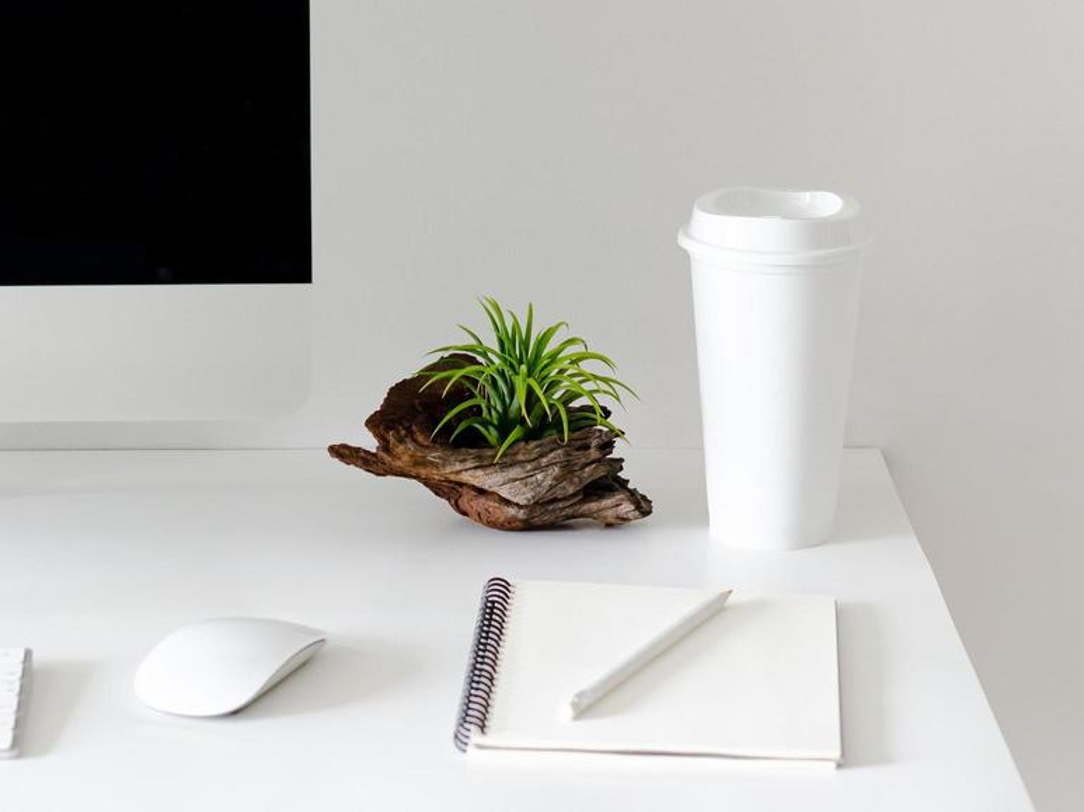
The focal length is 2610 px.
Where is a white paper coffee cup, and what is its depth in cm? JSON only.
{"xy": [773, 358], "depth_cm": 120.6}
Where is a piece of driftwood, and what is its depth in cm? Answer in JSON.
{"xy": [492, 478], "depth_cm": 122.3}
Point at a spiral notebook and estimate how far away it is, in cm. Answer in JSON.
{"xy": [673, 694], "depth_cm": 107.0}
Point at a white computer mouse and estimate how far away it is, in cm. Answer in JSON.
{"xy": [220, 664], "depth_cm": 106.4}
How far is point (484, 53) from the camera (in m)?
1.380
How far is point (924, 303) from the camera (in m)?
1.389
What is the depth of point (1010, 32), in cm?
136.7
